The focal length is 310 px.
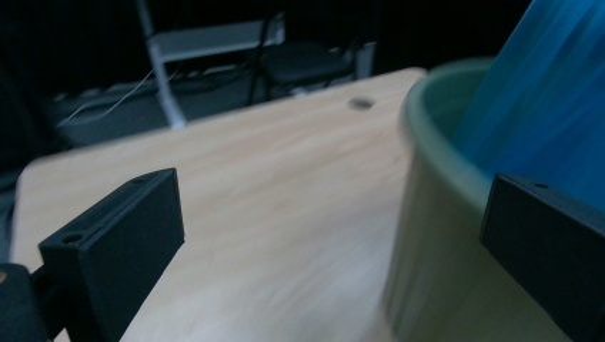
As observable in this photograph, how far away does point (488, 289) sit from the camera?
0.160m

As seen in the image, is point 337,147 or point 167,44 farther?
point 167,44

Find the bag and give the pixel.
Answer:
[542,107]

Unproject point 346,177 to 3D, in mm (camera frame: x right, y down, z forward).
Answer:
(61, 8, 437)

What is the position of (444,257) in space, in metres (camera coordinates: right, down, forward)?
(0.080, 0.048, 0.174)

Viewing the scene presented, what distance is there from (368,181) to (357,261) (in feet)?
0.442

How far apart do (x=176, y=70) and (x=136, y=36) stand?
29.4 centimetres

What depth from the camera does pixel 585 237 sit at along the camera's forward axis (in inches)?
2.45

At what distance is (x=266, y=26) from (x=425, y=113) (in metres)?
0.950

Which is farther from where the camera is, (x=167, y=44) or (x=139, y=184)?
(x=167, y=44)

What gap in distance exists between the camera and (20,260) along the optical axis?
319 mm

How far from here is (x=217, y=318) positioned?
0.278 meters

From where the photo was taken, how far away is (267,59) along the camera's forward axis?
123.8 cm

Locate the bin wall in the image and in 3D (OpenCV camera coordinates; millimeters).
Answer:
(428,214), at (72, 25, 176)

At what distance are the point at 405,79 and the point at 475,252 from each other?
0.635 meters

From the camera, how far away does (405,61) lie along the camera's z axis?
1.549 metres

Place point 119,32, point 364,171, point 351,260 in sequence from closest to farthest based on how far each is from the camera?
point 351,260 < point 364,171 < point 119,32

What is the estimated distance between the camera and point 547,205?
7.1cm

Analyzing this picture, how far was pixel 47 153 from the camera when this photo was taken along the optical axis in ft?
4.345
